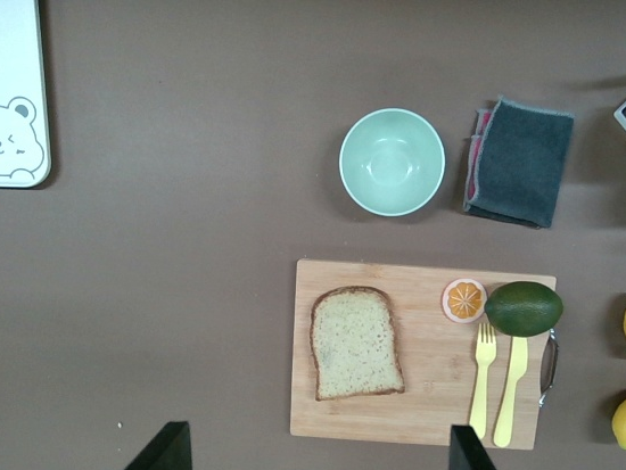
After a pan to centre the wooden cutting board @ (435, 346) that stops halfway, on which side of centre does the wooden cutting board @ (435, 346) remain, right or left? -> right
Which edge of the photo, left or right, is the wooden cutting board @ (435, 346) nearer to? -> right
